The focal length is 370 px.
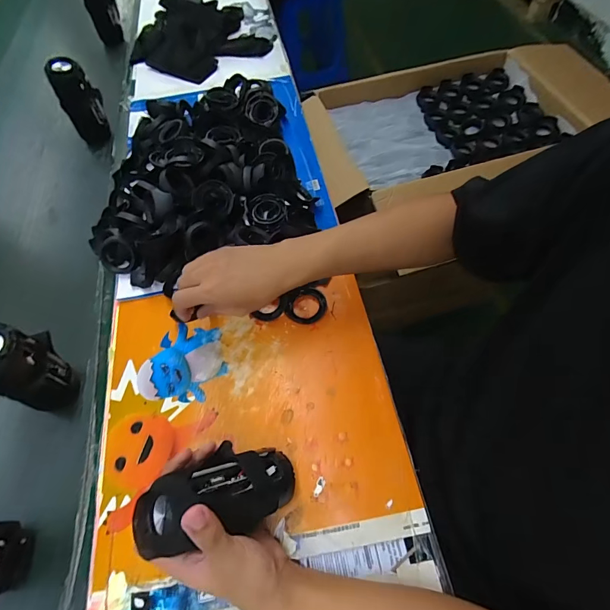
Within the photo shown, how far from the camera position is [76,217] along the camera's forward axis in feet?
2.54

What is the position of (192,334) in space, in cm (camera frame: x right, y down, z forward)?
(-16.7, 4.4, 54.9)

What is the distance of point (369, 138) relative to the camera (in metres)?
0.91

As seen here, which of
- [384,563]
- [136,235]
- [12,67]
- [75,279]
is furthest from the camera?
[12,67]

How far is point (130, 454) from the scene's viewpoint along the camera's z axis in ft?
1.51

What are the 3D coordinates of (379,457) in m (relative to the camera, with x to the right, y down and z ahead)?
(0.089, 0.183, 0.442)

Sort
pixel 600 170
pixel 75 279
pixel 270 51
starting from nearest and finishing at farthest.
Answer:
pixel 600 170 → pixel 75 279 → pixel 270 51

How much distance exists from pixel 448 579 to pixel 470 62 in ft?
3.69

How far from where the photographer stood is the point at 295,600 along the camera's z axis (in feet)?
1.08

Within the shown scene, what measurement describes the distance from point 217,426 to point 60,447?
0.25 metres

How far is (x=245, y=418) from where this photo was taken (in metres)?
0.48

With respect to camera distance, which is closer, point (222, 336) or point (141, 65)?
point (222, 336)

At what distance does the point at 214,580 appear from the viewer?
0.32m

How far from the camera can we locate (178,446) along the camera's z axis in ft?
1.52

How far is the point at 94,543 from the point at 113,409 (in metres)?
0.15

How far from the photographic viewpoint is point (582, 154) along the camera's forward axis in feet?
1.07

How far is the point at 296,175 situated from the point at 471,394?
46.8 centimetres

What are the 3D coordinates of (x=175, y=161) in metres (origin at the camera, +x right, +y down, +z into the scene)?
(-0.209, -0.231, 0.595)

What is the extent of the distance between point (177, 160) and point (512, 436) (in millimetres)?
610

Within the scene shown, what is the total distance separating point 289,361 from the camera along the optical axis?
514 mm

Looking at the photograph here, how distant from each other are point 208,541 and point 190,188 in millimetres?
504

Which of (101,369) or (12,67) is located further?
(12,67)
